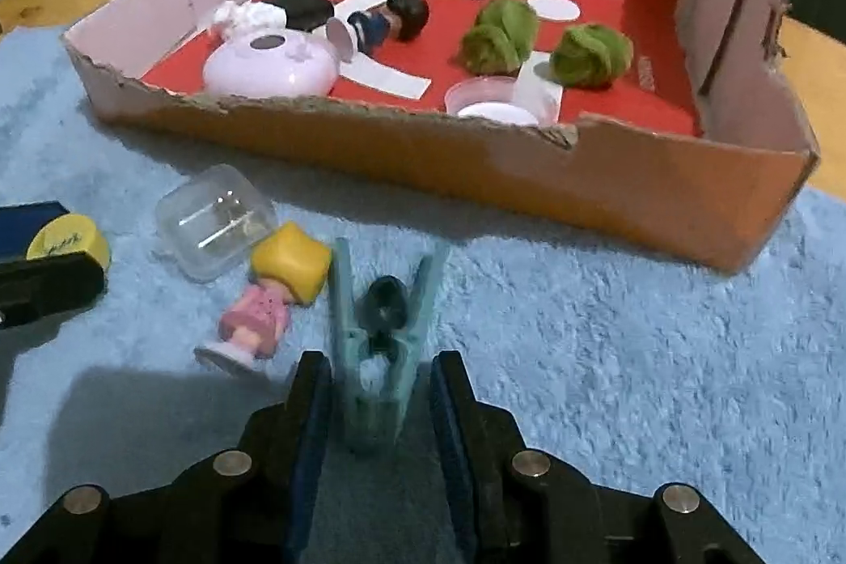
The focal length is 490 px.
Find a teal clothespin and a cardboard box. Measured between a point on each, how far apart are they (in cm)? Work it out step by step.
Teal clothespin: at (387, 321), depth ≈ 12.6 cm
Cardboard box: at (706, 201), depth ≈ 11.1 cm
Gap across the image ≈ 9.4 cm
Depth gap = 12.6 - 11.1 = 1.5 cm
Total distance = √(gap across the image² + depth gap²) = √(9.4² + 1.5²) = 9.5 cm
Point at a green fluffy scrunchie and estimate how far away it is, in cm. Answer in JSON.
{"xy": [594, 54], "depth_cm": 16.5}
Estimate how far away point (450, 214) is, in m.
0.15
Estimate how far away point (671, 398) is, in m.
0.12
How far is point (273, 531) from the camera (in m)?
0.07
